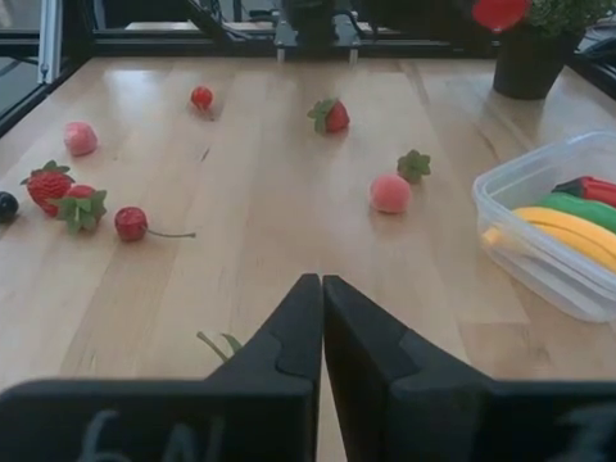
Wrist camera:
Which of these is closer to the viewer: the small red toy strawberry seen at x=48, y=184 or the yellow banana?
the yellow banana
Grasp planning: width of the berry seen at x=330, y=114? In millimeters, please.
37 mm
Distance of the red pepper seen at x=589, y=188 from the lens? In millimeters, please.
315 mm
